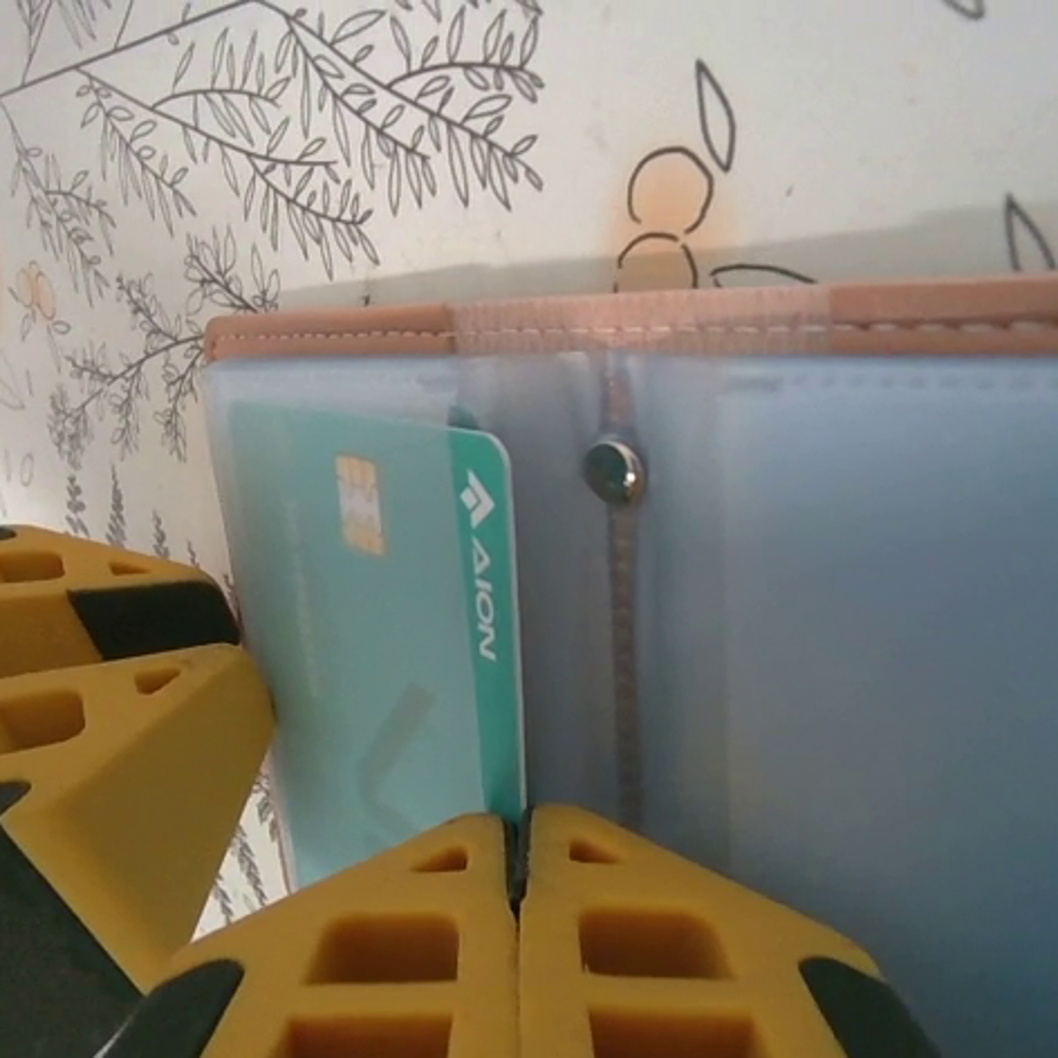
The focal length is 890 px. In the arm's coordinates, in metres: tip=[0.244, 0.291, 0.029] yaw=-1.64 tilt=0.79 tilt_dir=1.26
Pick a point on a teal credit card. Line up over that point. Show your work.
Teal credit card: pixel (373, 527)
Where the gripper would land: (593, 810)
Gap right in the image ≈ -0.023 m
Gap up in the image ≈ 0.032 m
Image right, in the arm's axes = (cos(yaw), sin(yaw)) = (cos(-1.64), sin(-1.64)) = (-0.069, -0.998)
Image up, in the arm's axes = (-sin(yaw), cos(yaw)) = (0.998, -0.069)
Move = gap right × image right + gap up × image up = -0.023 × (-0.069, -0.998) + 0.032 × (0.998, -0.069) = (0.034, 0.021) m
Target = tip + move = (0.244, 0.291) + (0.034, 0.021) = (0.278, 0.312) m
Distance to move = √(0.034² + 0.021²) = 0.040 m
Lined up already (within 0.02 m)? 0.040 ≥ 0.02, so no
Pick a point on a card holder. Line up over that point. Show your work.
Card holder: pixel (882, 655)
Where the gripper would land: (593, 810)
Gap right in the image ≈ 0.029 m
Gap up in the image ≈ 0.028 m
Image right, in the arm's axes = (cos(yaw), sin(yaw)) = (cos(-1.64), sin(-1.64)) = (-0.069, -0.998)
Image up, in the arm's axes = (-sin(yaw), cos(yaw)) = (0.998, -0.069)
Move = gap right × image right + gap up × image up = 0.029 × (-0.069, -0.998) + 0.028 × (0.998, -0.069) = (0.026, -0.031) m
Target = tip + move = (0.244, 0.291) + (0.026, -0.031) = (0.270, 0.260) m
Distance to move = √(0.026² + (-0.031)²) = 0.040 m
Lined up already (within 0.02 m)? 0.040 ≥ 0.02, so no
